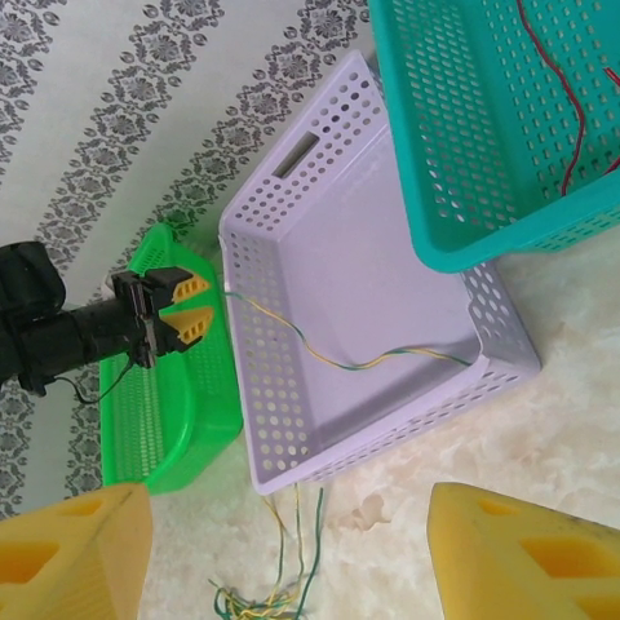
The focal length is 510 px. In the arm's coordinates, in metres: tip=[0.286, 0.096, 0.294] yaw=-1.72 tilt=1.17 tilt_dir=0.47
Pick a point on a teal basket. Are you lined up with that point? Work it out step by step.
Teal basket: pixel (483, 119)
Spot straight below the gripper: right of the picture
Error right in the picture ≈ -0.076 m
Error up in the picture ≈ 0.295 m
Picture right, in the arm's axes = (cos(yaw), sin(yaw)) = (cos(-1.72), sin(-1.72)) = (-0.149, -0.989)
Picture up, in the arm's axes = (-sin(yaw), cos(yaw)) = (0.989, -0.149)
Move = error right × picture right + error up × picture up = -0.076 × (-0.149, -0.989) + 0.295 × (0.989, -0.149) = (0.303, 0.031) m
Goal = tip + move = (0.286, 0.096) + (0.303, 0.031) = (0.589, 0.127) m
Length of the move = √(0.303² + 0.031²) = 0.305 m
Lined up (within 0.02 m)? 0.305 ≥ 0.02, so no
